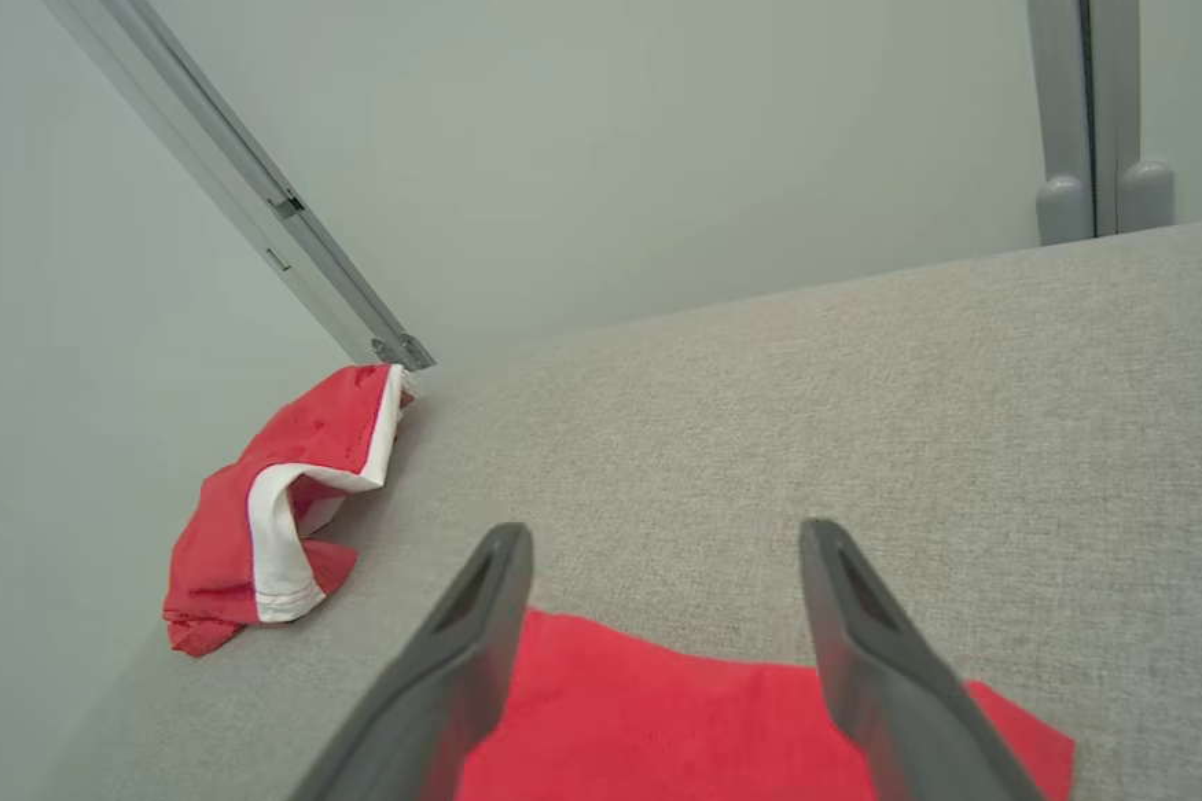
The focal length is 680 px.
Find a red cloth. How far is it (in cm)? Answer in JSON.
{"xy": [252, 576], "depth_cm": 39.5}
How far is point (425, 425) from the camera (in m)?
0.518
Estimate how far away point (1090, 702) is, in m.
0.183
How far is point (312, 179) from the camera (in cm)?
98.2
